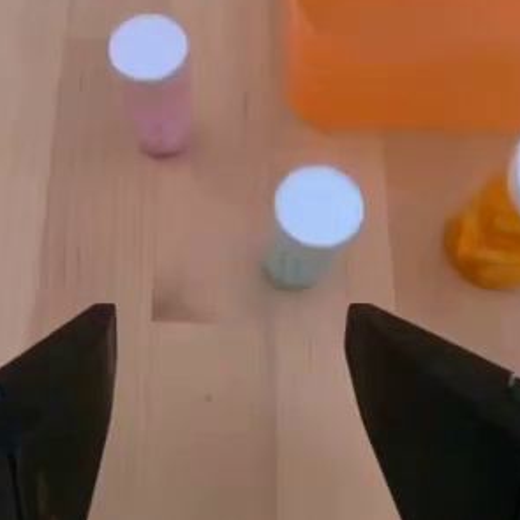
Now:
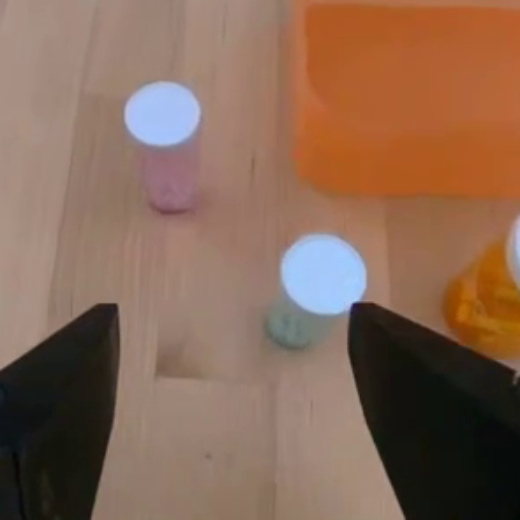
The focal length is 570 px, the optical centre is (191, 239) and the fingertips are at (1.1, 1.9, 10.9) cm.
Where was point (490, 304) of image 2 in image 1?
[492, 235]
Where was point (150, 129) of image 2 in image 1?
[137, 65]
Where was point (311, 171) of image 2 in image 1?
[305, 103]
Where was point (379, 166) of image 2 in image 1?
[376, 93]
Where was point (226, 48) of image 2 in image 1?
out of view
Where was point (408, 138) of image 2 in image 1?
[405, 60]
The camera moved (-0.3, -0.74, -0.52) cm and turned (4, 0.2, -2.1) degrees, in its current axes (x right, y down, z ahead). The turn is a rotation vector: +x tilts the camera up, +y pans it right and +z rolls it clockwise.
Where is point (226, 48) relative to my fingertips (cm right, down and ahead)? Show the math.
Same point in image 1: out of view, so can't triangulate
Depth by eye ~ 28.3 cm
Right of the camera = (x - centre x) * depth / focal length = (226 - 191) * 28.3 / 570 = 1.7 cm
Down from the camera = (y - centre y) * depth / focal length = (48 - 239) * 28.3 / 570 = -9.5 cm
From the fingertips = (right, down, depth) - fingertips = (1.7, -9.5, 28.3) - (1.1, 1.9, 10.9) = (0.6, -11.4, 17.4) cm
If I closed now, would that point be between the fingertips? no
